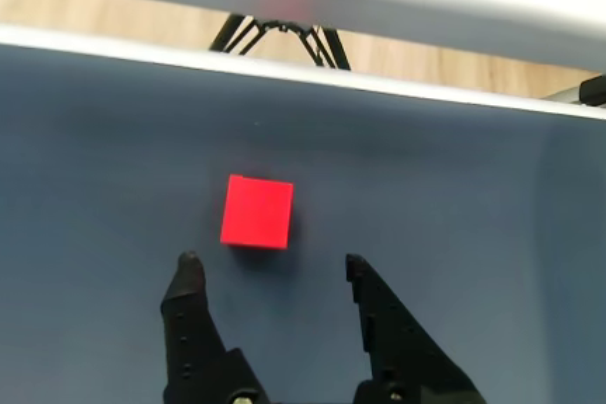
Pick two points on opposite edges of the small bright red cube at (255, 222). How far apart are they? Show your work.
Real span ≈ 3.0 cm
Edges: (253, 246), (261, 180)
Apparent span = √((261 − 253)² + (246 − 180)²) = 66 px
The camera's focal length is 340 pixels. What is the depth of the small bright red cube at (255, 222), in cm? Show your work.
Distance from the camera = focal length × real span / apparent span = 340 × 3.0 / 66 = 15.5 cm
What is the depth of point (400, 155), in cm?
20.9
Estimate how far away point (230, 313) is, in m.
0.177
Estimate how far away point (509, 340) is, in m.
0.198
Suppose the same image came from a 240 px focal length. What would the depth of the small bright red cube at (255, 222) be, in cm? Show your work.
Distance from the camera = focal length × real span / apparent span = 240 × 3.0 / 66 = 10.9 cm
